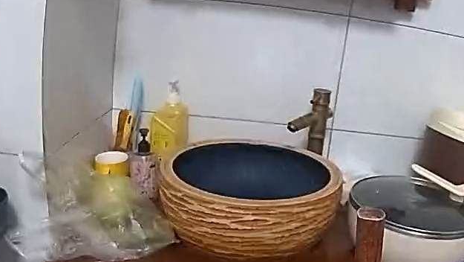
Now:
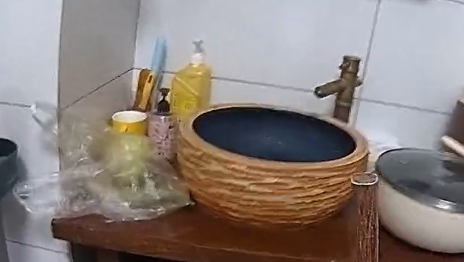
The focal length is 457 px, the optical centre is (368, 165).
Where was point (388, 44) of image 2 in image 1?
[357, 74]
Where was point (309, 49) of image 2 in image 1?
[280, 84]
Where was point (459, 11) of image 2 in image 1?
[425, 38]
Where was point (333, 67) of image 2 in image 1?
[305, 100]
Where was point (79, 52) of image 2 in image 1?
[60, 100]
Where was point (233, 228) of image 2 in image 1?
out of view
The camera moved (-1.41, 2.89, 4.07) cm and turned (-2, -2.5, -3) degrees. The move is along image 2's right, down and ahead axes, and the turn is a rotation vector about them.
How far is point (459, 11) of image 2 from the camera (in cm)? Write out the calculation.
In image 1: (425, 38)
Lens distortion: too large to triangulate
Depth by eye: about 112.1 cm
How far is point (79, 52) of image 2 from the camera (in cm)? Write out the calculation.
In image 1: (60, 100)
Lens distortion: too large to triangulate
Depth by eye: about 71.0 cm
